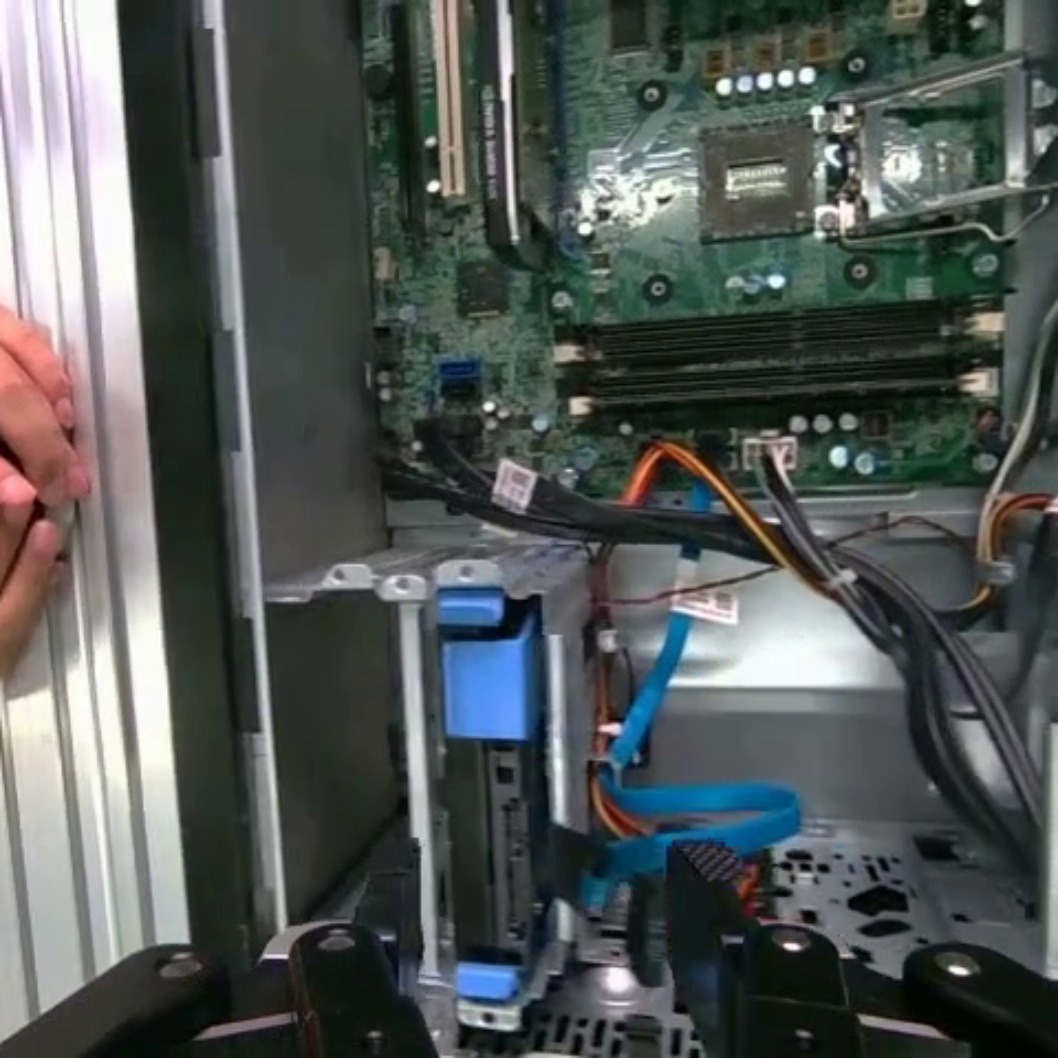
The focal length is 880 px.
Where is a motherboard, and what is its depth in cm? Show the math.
Pixel: (620, 188)
Endpoints: (373, 249), (1006, 249)
Size in the image = 1006 − 373 = 633 px
Actual size ≈ 24.4 cm
Distance = focal length × actual size ÷ size in the image = 880 × 24.4 ÷ 633 = 33.9 cm
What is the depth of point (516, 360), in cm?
36.2
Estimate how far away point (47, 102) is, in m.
0.427
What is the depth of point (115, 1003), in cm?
9.6
